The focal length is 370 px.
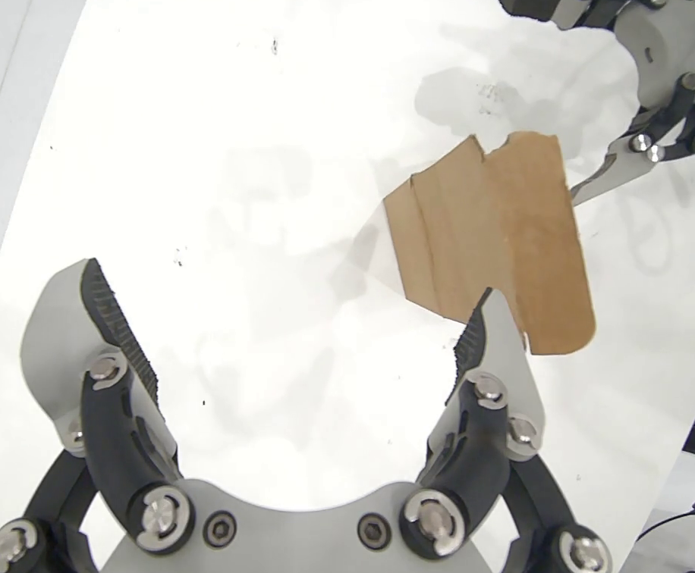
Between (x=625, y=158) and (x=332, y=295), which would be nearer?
(x=625, y=158)

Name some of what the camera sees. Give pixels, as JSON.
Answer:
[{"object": "carton", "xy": [498, 240]}]

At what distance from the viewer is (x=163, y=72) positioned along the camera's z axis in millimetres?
247

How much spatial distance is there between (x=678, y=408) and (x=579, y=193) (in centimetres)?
25.4

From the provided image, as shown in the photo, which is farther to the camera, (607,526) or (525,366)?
(607,526)

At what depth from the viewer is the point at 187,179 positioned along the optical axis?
0.845 feet

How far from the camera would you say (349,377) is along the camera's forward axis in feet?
0.95

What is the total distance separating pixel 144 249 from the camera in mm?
257

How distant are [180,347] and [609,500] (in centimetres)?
38.9

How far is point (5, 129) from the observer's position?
0.81 m

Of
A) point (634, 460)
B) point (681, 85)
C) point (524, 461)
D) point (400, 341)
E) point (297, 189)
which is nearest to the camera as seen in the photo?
point (524, 461)

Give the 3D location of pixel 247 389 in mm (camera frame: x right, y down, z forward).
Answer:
(-78, 81, 279)

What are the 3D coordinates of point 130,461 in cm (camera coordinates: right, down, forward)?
(-4.0, 3.2, 6.2)

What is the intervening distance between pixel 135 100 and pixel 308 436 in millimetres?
292

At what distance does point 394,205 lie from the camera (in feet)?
0.85

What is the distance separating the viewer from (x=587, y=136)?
0.30 m

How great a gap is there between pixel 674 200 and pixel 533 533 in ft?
1.16

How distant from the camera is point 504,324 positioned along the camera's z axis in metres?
0.11
